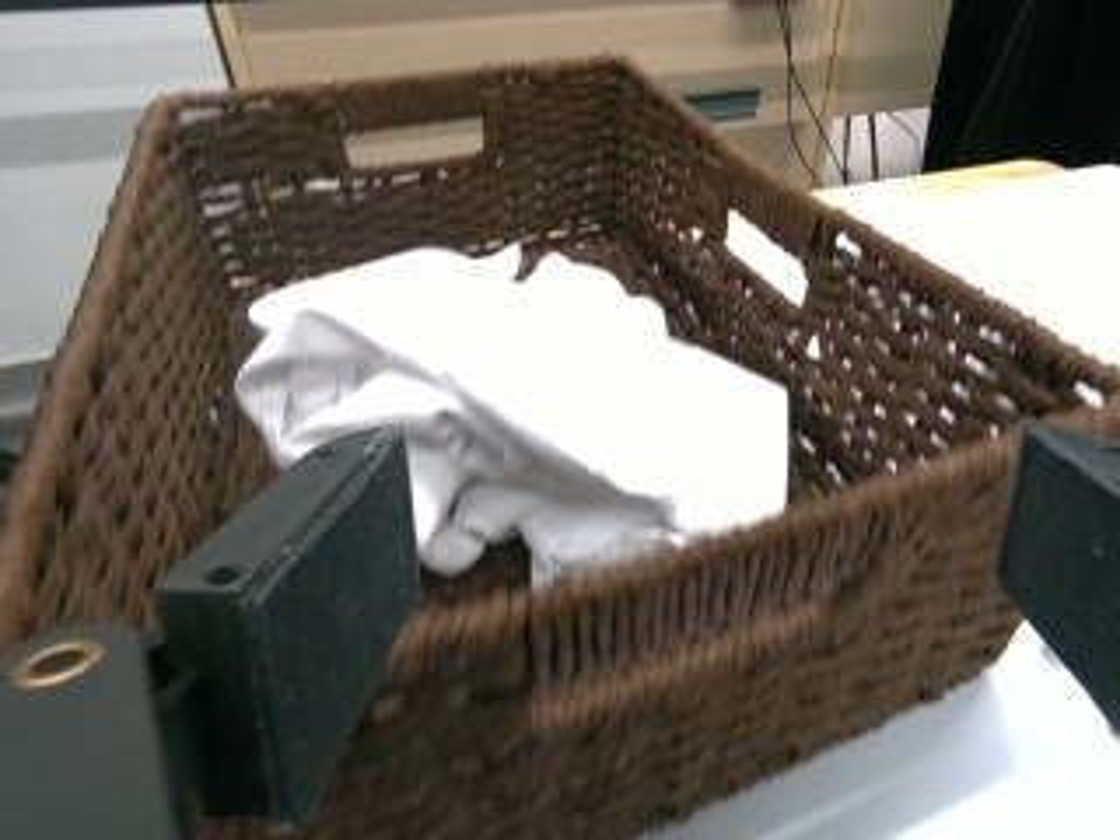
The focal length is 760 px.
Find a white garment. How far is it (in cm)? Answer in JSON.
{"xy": [596, 439], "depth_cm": 24.2}
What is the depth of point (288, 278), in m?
0.448
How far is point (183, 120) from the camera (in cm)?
38.8
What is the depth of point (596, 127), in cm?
47.4
